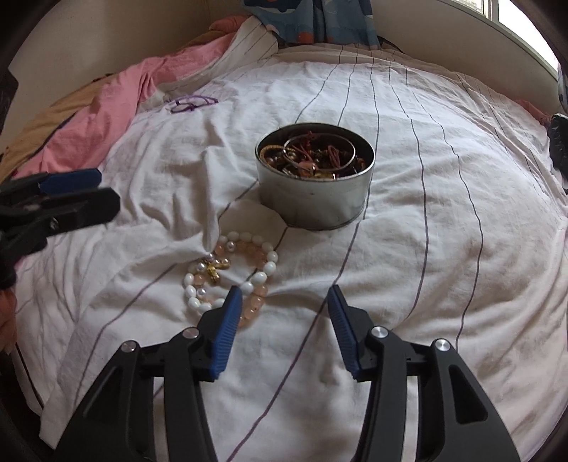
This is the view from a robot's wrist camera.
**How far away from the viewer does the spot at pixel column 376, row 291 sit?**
12.4 centimetres.

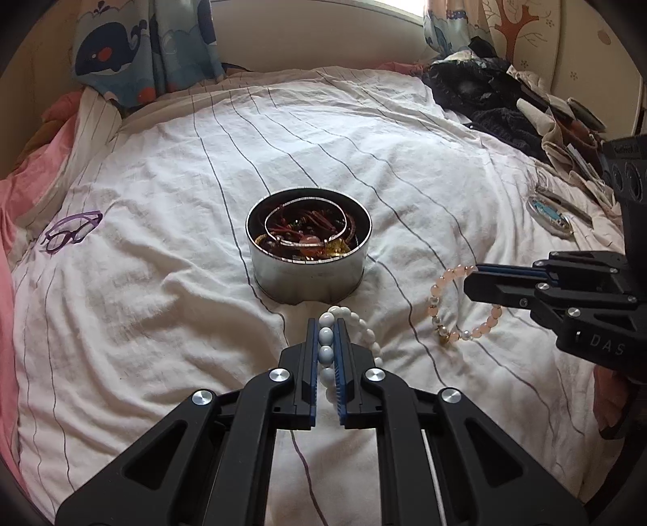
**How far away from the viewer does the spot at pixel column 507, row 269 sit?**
11.8 centimetres.

